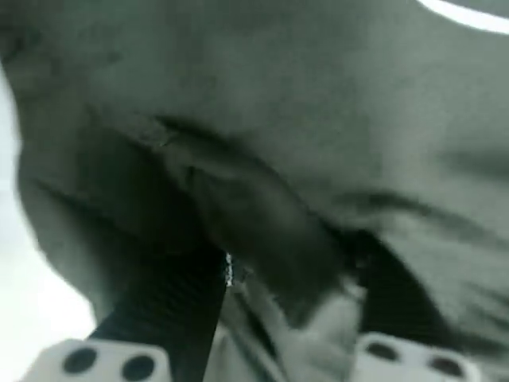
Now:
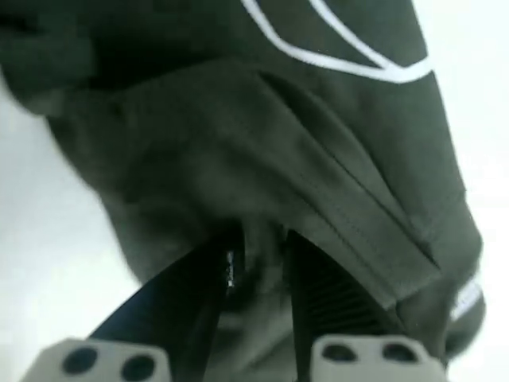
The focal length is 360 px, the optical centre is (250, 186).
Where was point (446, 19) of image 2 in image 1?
out of view
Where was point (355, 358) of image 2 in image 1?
on the gripper
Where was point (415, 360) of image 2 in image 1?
on the gripper
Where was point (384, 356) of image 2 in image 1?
on the gripper
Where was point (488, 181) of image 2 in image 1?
out of view
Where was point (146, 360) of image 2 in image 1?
on the gripper
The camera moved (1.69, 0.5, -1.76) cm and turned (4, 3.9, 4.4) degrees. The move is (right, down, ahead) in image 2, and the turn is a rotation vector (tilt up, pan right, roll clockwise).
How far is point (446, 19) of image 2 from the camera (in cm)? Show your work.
In image 1: out of view, so can't triangulate
Depth by eye: about 13.6 cm
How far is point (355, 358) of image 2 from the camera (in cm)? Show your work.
In image 1: it moves with the camera, so can't triangulate
Depth by eye: about 7.3 cm
